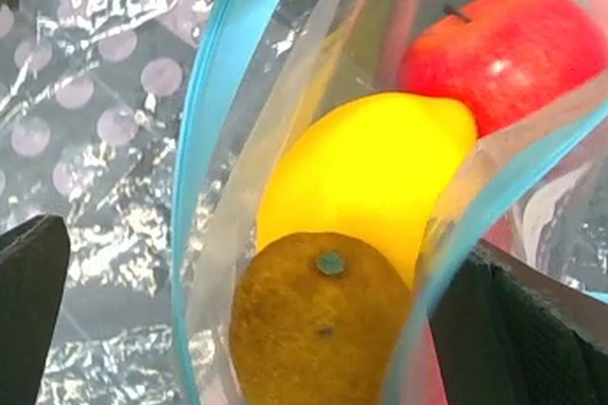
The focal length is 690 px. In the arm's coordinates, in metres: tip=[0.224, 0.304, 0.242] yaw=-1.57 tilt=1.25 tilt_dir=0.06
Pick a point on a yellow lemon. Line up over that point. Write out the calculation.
Yellow lemon: at (365, 175)
Where the gripper would land: (328, 343)
Error right in the picture: about 0.027 m
Error up in the picture: about 0.020 m
Picture right, in the arm's axes = (cos(yaw), sin(yaw)) = (cos(-1.57), sin(-1.57)) = (0.001, -1.000)
Picture up, in the arm's axes = (-sin(yaw), cos(yaw)) = (1.000, 0.001)
Move = error right * picture right + error up * picture up = 0.027 * (0.001, -1.000) + 0.020 * (1.000, 0.001) = (0.020, -0.027) m
New position = tip + move = (0.224, 0.304) + (0.020, -0.027) = (0.244, 0.277) m
Distance to move = sqrt(0.020^2 + (-0.027)^2) = 0.034 m
Already lined up (within 0.02 m)? 0.034 >= 0.02, so no
